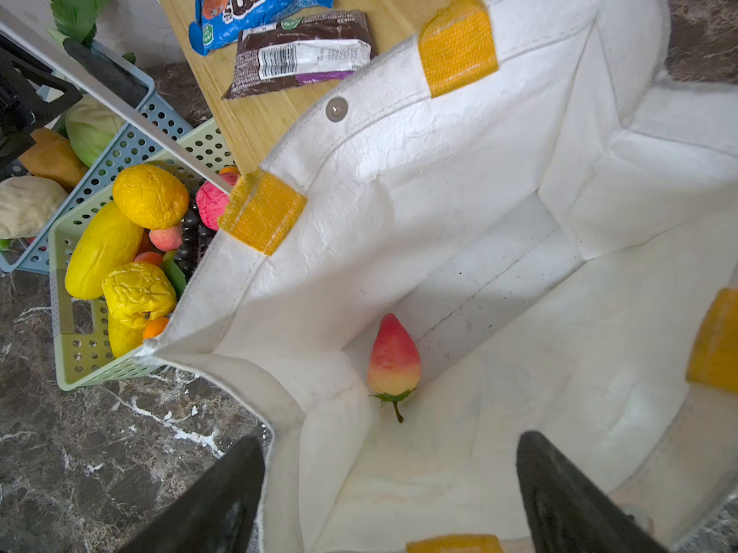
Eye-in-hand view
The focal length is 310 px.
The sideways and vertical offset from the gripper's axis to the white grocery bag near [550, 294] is 15.9 cm to the right and 6.6 cm down.
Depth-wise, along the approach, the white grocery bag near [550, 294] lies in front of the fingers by 19.8 cm.
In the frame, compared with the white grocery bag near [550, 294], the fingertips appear lower.
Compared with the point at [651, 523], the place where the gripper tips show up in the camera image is higher.
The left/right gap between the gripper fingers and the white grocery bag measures 15.9 cm to the right.
